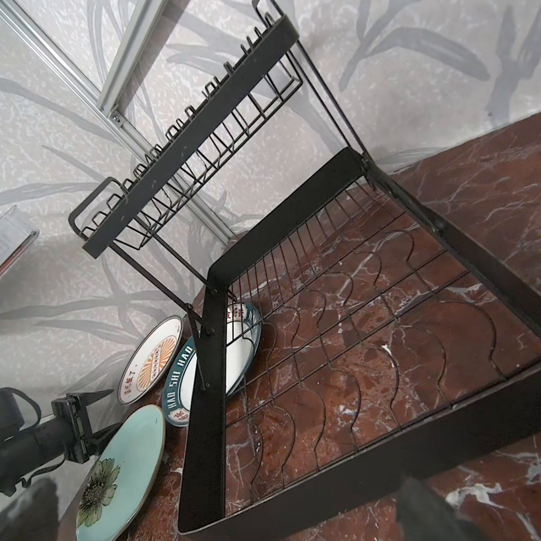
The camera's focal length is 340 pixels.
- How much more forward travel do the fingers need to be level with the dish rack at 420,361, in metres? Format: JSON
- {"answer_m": 0.177}
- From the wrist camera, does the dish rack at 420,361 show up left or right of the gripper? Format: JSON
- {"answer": "right"}
